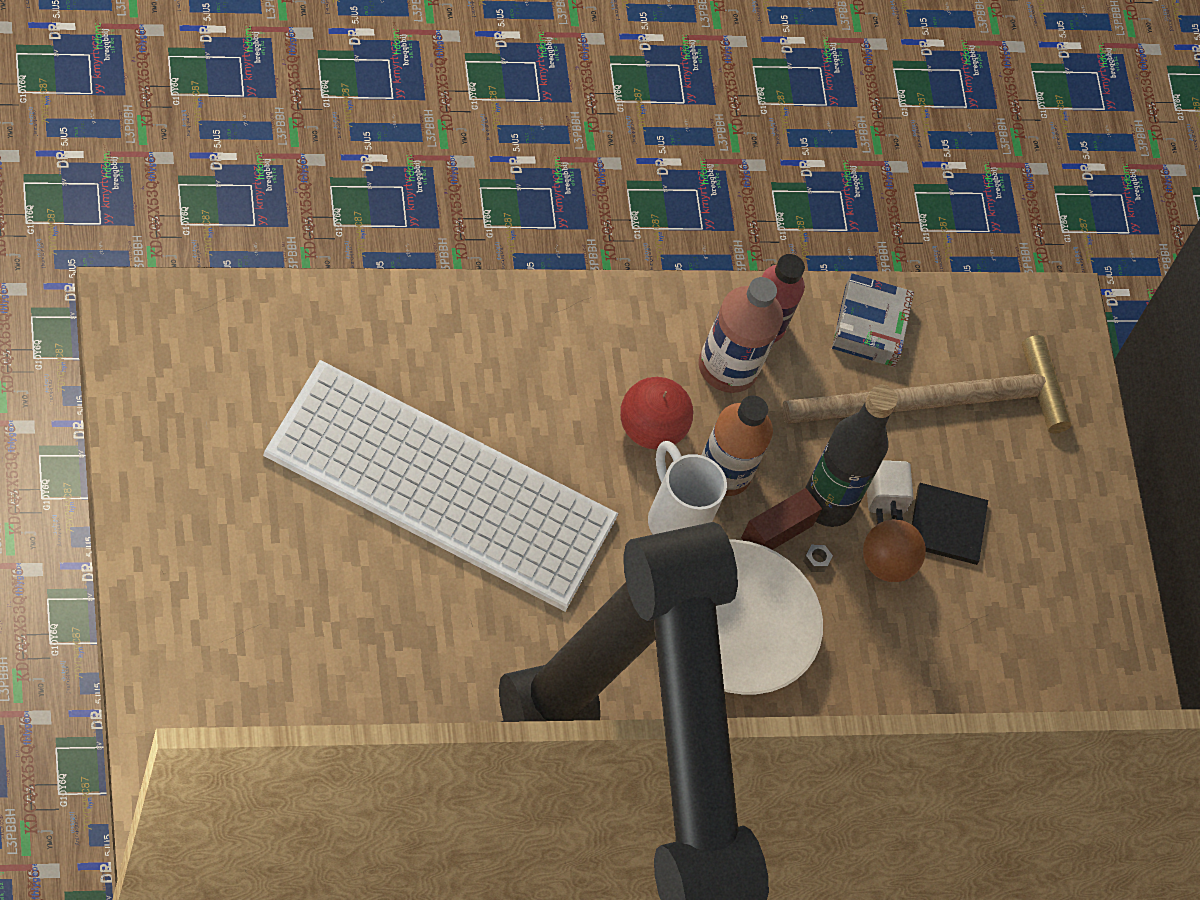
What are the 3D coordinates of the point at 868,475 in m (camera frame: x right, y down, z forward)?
(0.283, 0.027, 4.467)

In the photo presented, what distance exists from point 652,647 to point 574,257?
1101 millimetres

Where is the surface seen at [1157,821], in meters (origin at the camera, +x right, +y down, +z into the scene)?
(0.553, 0.369, 4.209)

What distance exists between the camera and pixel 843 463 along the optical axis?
4.45 metres

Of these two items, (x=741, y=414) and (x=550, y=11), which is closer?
(x=741, y=414)

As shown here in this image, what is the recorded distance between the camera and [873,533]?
4.51 metres

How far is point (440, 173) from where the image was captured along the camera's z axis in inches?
215.20

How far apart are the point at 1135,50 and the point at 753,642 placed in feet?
5.32

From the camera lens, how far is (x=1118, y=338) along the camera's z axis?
5.55 meters

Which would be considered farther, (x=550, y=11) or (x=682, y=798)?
(x=550, y=11)

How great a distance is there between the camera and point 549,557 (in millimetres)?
4454

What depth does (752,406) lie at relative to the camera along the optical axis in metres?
4.45

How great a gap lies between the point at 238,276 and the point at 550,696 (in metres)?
0.71

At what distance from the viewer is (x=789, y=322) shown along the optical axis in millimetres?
4639

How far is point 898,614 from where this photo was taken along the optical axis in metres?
4.52

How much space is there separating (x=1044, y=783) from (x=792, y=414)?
2.150ft

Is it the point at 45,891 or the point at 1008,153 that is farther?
the point at 1008,153
